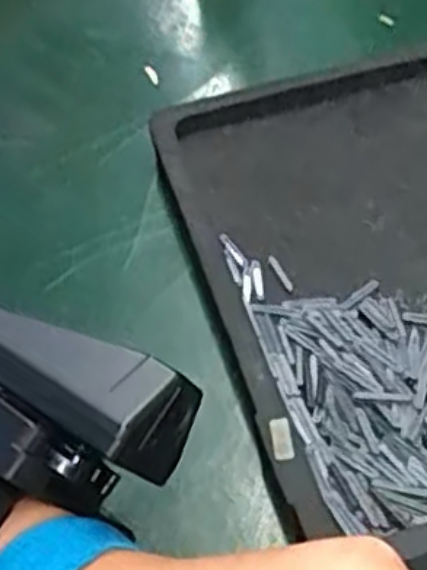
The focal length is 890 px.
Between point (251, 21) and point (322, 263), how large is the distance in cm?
24.2

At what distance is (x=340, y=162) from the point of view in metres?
0.400

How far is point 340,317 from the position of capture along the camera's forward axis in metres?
0.341

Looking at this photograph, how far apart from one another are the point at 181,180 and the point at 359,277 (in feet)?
0.300

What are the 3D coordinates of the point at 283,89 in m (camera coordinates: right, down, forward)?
(0.034, -0.092, 0.437)

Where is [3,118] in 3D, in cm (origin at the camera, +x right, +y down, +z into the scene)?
(-10.4, -8.2, 47.1)

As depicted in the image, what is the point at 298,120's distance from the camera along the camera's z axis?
0.421 meters

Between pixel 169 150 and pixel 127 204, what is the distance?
3.1 centimetres

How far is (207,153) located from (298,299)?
0.093 meters

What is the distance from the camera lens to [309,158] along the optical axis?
405 millimetres

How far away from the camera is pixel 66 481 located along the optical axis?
0.233 metres

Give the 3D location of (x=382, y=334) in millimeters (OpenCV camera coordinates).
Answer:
(64, 19, 332)

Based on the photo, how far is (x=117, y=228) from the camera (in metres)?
0.410

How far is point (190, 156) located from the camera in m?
0.407

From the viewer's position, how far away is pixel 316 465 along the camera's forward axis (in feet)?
0.971

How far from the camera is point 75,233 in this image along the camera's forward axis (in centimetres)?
41.7

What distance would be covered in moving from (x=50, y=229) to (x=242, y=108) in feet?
0.344
